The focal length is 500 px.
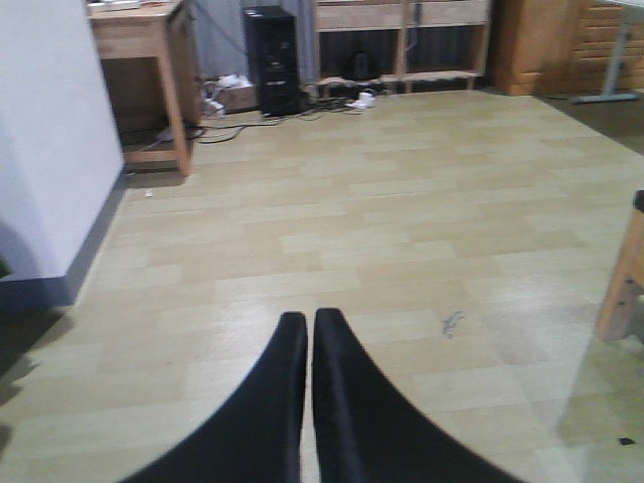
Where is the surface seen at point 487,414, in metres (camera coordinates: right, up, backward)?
(0.413, -0.452, -1.166)

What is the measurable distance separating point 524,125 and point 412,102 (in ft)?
2.483

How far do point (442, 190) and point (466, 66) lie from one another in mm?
1873

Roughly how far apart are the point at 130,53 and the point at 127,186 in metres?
0.590

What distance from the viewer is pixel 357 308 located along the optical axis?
4.946 ft

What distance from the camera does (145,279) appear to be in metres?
1.673

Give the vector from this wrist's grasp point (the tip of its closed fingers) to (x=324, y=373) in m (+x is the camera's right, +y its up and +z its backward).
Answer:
(0.002, 0.002, 0.028)

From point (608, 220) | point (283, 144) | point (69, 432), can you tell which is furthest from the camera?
point (283, 144)

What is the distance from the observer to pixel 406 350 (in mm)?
1350

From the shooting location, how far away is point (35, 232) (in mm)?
1421

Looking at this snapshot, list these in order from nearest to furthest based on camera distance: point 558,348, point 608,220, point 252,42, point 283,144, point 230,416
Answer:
point 230,416 < point 558,348 < point 608,220 < point 283,144 < point 252,42

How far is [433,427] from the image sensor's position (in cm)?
7.1

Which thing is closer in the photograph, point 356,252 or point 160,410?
point 160,410

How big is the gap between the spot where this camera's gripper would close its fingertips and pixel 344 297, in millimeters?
1452

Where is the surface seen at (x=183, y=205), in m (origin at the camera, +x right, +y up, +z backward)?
(-0.540, 0.062, -2.128)

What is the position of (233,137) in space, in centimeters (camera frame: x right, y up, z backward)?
(-43.6, 47.6, -285.2)

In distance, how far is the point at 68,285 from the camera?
1.542 meters

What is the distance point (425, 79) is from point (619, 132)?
124.3 cm

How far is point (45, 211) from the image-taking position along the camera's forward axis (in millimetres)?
1434

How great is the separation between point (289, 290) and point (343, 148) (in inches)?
48.93

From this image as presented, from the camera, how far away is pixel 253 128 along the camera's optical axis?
2967 millimetres

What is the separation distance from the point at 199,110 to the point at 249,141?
0.492 meters

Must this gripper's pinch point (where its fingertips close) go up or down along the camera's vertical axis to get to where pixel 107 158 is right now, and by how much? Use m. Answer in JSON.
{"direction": "up", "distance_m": 0.282}

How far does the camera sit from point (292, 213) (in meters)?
2.036

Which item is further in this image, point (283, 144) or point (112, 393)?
point (283, 144)

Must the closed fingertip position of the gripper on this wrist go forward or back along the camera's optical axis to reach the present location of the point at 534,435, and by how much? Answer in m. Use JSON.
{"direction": "forward", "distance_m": 0.989}

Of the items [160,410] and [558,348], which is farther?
[558,348]
